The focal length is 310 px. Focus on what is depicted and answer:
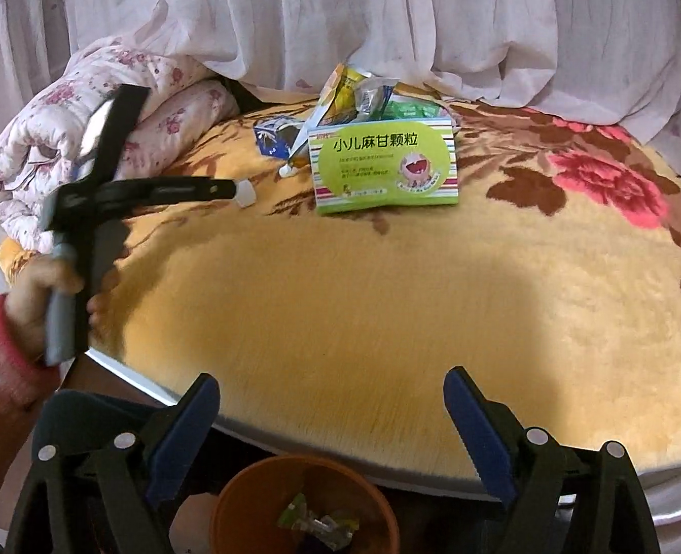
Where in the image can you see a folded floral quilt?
(75,127)

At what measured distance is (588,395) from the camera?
0.396ft

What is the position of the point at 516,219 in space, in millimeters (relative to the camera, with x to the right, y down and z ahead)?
(171, -57, 265)

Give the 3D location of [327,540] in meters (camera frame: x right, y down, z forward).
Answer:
(-0.018, 0.441, 0.386)

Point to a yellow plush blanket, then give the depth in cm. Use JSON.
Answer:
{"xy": [380, 305], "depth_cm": 19.1}

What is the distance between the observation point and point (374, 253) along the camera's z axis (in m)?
0.229

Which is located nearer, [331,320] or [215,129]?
[331,320]

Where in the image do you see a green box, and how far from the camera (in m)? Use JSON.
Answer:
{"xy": [382, 168], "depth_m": 0.281}

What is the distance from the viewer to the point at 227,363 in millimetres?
189

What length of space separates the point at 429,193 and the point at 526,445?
0.828 feet

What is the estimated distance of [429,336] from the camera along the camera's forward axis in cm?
16.9

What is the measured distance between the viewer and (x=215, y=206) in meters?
0.367

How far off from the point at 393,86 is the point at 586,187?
26.1cm

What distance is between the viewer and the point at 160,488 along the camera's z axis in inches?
2.23

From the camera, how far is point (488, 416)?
78mm

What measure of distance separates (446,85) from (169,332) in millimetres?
598

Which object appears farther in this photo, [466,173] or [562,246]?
[466,173]

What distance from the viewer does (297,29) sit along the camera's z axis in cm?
47.3

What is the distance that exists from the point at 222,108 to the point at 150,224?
43.1 centimetres

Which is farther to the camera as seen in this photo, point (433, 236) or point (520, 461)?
point (433, 236)
